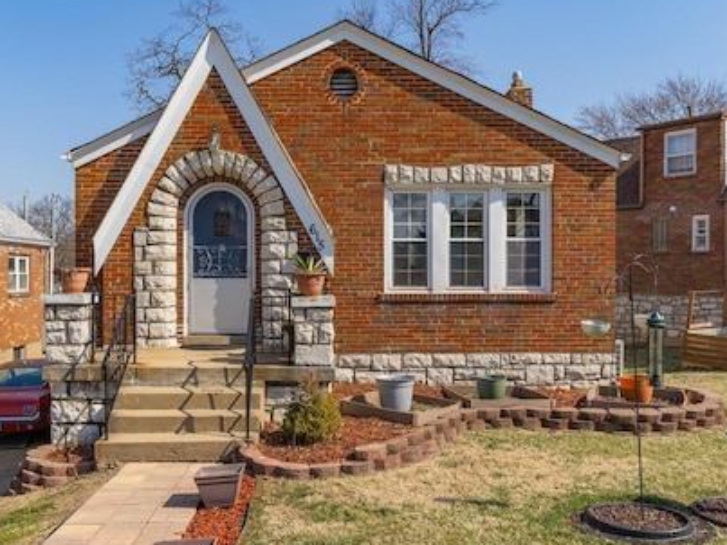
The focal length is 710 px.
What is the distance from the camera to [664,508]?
21.6ft

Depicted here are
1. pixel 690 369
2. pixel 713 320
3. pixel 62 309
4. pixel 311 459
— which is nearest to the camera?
pixel 311 459

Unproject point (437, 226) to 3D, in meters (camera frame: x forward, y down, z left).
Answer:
(11.77, -0.75, -1.19)

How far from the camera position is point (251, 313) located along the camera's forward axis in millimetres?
9345

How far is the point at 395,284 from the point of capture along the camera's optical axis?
11.8m

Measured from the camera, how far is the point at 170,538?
5.81 meters

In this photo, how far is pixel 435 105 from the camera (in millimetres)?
11756

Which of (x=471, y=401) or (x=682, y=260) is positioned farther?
(x=682, y=260)

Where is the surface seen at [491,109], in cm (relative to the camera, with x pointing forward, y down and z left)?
(1181, -266, -207)

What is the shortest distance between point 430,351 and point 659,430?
3.53m

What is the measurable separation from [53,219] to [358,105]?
142ft

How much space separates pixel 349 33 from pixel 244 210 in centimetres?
339

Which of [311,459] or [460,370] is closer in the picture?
[311,459]

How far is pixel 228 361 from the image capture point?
968 cm

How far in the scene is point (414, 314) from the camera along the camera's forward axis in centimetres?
1167

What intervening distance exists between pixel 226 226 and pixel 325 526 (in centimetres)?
612

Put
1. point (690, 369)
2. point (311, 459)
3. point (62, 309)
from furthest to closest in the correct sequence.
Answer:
point (690, 369)
point (62, 309)
point (311, 459)

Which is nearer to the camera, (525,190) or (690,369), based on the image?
(525,190)

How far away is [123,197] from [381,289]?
4.28 m

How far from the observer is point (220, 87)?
422 inches

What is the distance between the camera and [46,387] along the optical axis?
11847 millimetres

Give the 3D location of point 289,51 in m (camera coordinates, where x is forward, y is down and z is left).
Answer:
(11.51, -3.59, 1.21)

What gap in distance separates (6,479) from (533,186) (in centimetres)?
921
